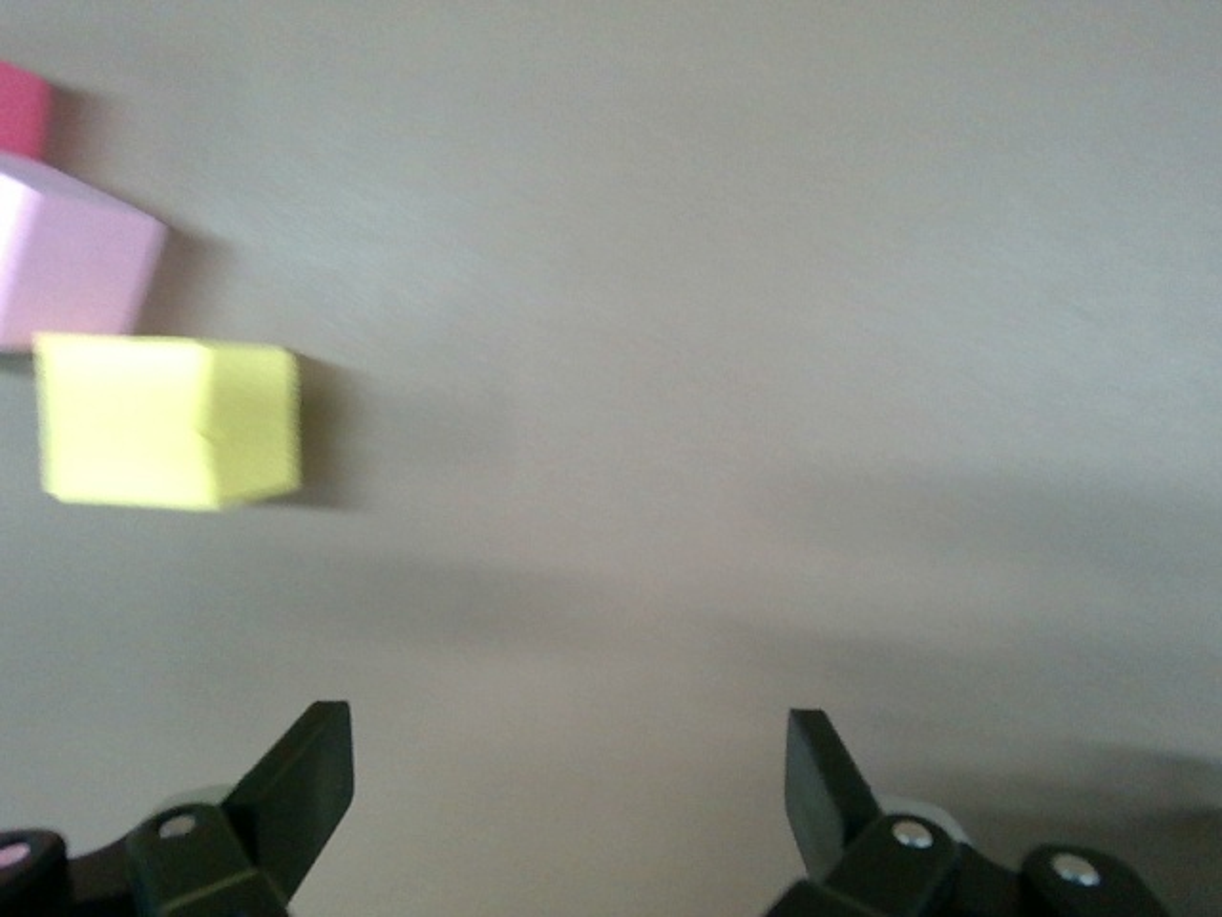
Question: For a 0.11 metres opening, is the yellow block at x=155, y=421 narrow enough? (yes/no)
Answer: yes

